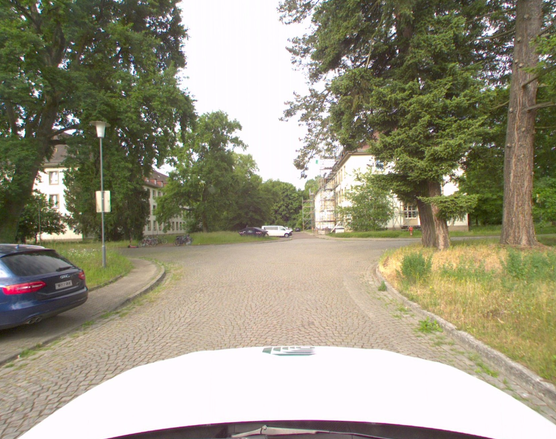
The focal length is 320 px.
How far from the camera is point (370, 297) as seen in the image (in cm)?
687

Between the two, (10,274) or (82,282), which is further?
(82,282)

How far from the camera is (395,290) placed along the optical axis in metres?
7.28

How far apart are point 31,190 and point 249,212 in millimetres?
52858

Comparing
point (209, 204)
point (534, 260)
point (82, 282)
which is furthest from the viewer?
point (209, 204)

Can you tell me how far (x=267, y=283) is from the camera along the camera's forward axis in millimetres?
8867

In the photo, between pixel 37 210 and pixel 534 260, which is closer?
pixel 534 260

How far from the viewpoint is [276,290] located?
777 cm

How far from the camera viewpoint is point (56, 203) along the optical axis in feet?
133

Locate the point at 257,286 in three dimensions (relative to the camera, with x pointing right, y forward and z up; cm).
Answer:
(-52, 834, -173)

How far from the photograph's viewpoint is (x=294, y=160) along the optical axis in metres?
16.7

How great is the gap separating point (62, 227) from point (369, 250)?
38.7 m

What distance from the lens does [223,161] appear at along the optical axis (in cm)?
6109

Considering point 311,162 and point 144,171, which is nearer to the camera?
point 311,162

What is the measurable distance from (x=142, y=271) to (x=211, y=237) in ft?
77.3

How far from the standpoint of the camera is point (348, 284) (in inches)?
329

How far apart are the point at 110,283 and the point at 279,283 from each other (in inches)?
201

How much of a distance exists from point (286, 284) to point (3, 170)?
1706 cm

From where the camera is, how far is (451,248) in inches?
462

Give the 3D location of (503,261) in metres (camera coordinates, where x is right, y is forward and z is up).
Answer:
(5.46, 7.67, -0.99)

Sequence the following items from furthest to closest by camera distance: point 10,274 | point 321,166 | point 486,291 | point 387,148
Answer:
point 321,166, point 387,148, point 486,291, point 10,274

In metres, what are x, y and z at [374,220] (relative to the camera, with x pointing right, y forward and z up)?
(11.95, 39.63, -0.15)

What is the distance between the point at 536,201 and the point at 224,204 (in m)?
47.1
